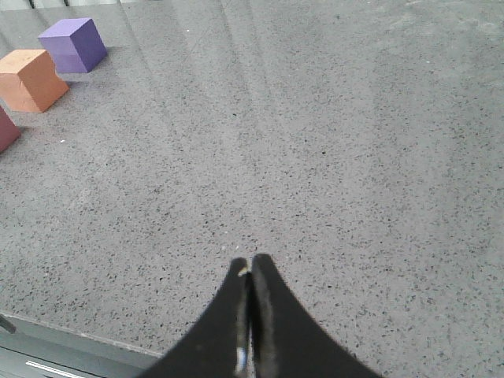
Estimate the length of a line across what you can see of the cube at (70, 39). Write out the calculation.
Actual span ~ 8.7 cm
Endpoints: (60, 21), (89, 71)
Span in pixels = sqrt((89 - 60)**2 + (71 - 21)**2) = 58 px
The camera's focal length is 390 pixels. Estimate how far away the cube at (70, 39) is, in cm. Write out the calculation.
Distance from the camera = focal length * actual span / span in pixels = 390 * 8.7 / 58 = 58.5 cm
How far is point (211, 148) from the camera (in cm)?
41.7
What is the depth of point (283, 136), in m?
0.411
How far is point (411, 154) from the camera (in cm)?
35.9
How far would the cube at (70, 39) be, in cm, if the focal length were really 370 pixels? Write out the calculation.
Distance from the camera = focal length * actual span / span in pixels = 370 * 8.7 / 58 = 55.5 cm
